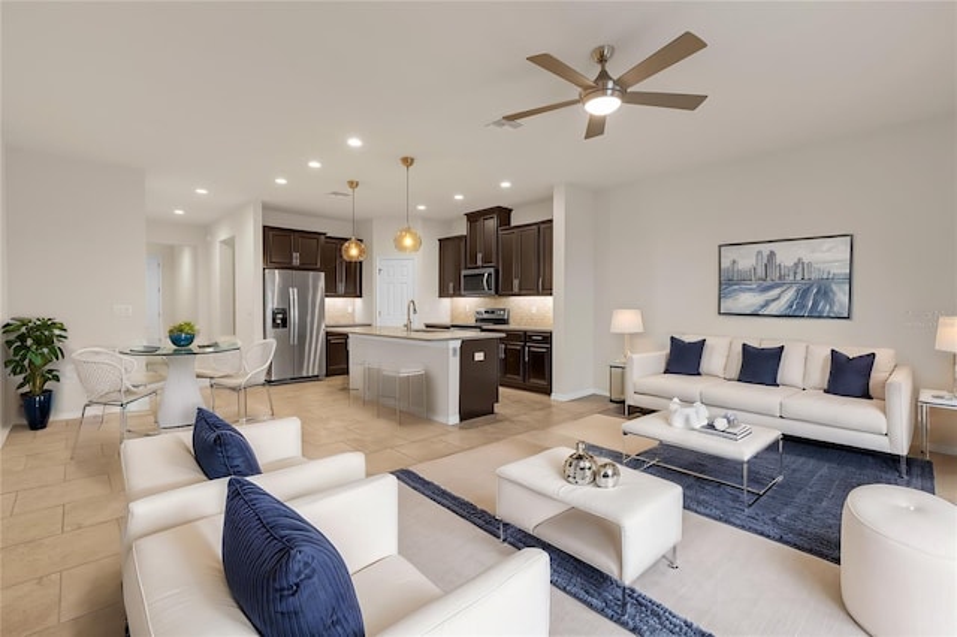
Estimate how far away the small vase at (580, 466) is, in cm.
226.8
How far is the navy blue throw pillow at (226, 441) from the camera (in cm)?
188.6
